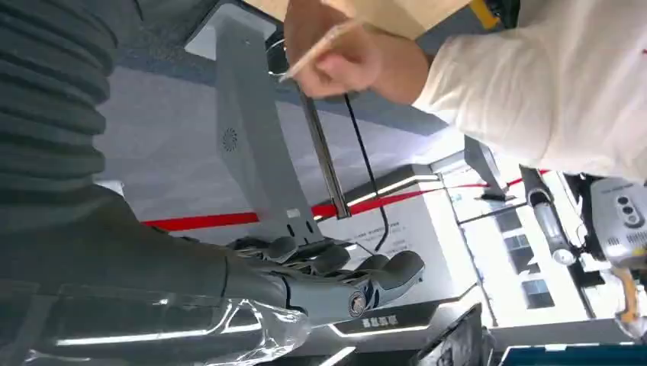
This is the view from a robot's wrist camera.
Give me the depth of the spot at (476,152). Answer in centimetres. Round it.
330 centimetres.

